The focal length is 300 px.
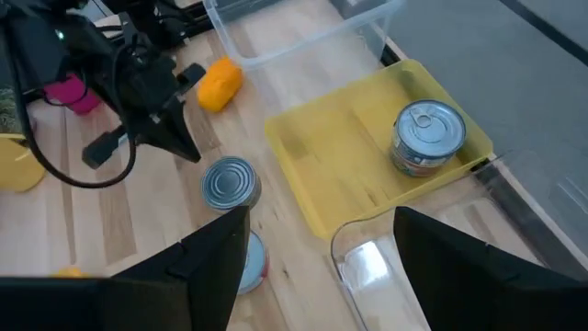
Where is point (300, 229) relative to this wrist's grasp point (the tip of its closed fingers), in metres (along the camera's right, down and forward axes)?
(-0.002, 0.070, 0.314)

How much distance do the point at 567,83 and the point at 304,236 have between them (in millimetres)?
1763

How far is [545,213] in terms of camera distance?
366mm

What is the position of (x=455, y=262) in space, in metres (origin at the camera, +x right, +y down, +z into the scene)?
(0.039, 0.023, 0.071)

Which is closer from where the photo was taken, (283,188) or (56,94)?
(283,188)

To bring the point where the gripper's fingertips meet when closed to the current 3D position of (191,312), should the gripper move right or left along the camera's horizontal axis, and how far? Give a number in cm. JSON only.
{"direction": "left", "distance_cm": 3.2}

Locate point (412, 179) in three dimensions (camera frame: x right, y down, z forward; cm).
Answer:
(17.2, 1.9, 43.6)

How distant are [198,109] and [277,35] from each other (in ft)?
0.739

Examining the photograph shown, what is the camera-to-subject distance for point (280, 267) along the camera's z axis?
1.324ft

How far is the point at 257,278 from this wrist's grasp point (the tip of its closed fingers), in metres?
0.298

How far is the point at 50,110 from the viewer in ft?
1.935

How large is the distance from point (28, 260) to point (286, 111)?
449mm

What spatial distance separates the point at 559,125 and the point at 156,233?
5.629 feet

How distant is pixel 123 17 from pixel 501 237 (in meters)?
0.769

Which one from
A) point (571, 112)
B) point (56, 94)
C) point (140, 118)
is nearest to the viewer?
point (140, 118)

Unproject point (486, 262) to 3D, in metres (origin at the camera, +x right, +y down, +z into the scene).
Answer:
(0.042, 0.021, 0.065)

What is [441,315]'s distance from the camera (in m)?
0.078

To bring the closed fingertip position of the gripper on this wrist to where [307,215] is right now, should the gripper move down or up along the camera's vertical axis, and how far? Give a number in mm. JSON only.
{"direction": "down", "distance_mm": 50}

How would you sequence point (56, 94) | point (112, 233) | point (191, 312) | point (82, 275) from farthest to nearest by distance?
point (56, 94) > point (112, 233) > point (82, 275) > point (191, 312)

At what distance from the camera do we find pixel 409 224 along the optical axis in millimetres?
93

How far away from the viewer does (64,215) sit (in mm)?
476

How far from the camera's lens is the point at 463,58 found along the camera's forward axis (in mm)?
1607

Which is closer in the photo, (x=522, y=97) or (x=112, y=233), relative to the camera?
(x=112, y=233)

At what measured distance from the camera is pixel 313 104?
44.7 cm

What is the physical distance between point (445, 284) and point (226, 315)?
0.194ft

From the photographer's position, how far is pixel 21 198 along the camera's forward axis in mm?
501

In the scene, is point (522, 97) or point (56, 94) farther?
point (522, 97)
